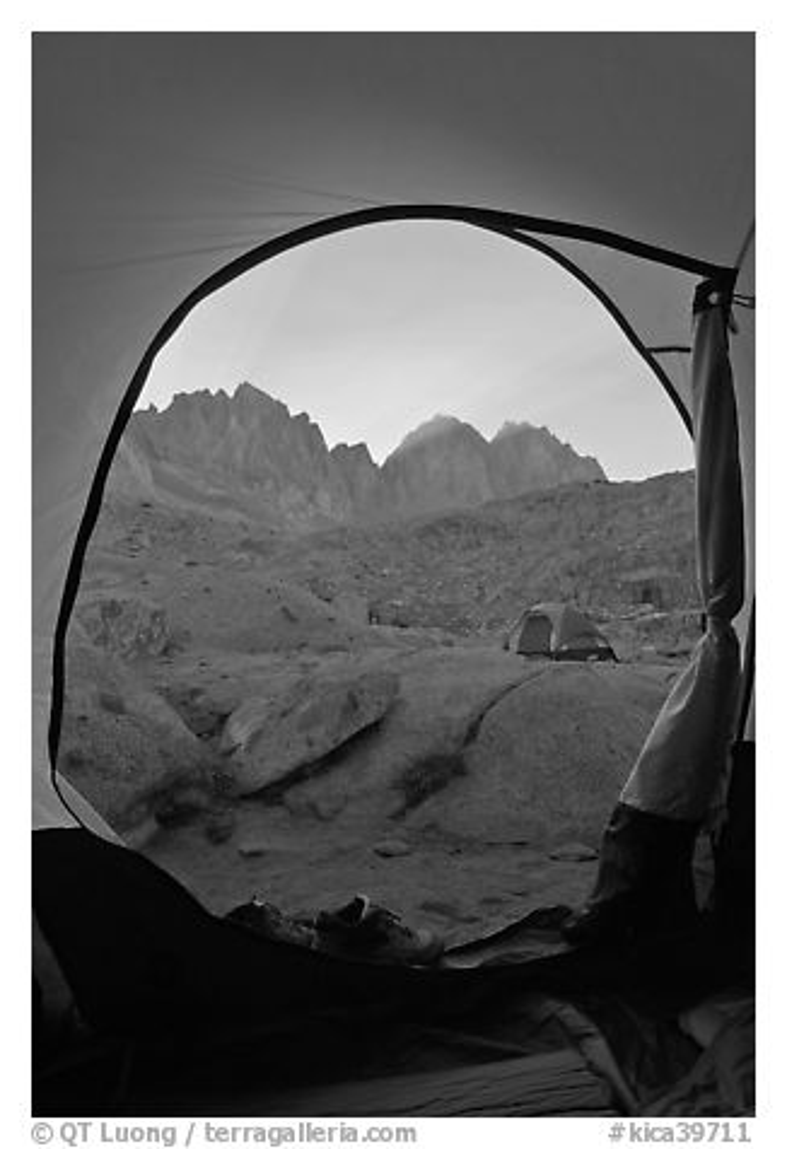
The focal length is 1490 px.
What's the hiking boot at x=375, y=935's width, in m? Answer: 0.1 m
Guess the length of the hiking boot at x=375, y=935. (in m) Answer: 0.3 m
